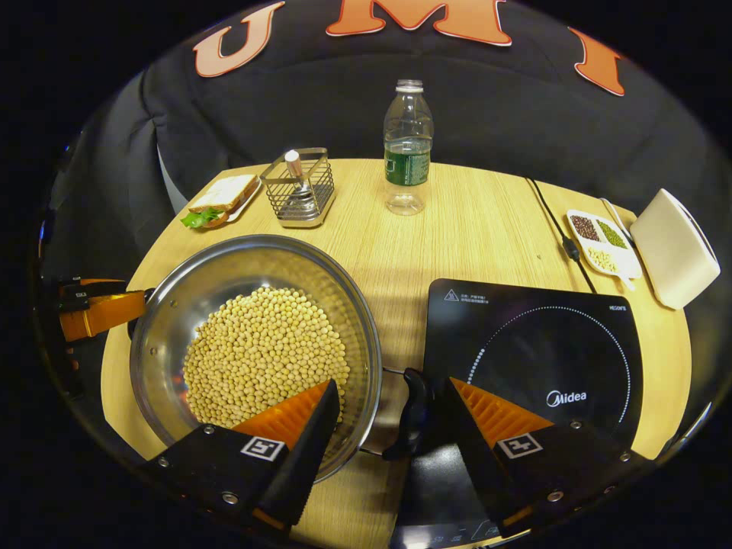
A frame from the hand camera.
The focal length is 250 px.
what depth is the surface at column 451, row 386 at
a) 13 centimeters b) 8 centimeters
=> a
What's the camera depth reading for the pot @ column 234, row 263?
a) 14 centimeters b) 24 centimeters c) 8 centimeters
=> b
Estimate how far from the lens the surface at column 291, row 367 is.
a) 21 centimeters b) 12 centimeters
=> a
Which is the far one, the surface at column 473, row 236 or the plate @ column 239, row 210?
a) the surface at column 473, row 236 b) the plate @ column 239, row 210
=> b
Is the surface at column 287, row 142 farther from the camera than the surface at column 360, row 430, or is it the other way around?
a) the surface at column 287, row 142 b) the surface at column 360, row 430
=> a
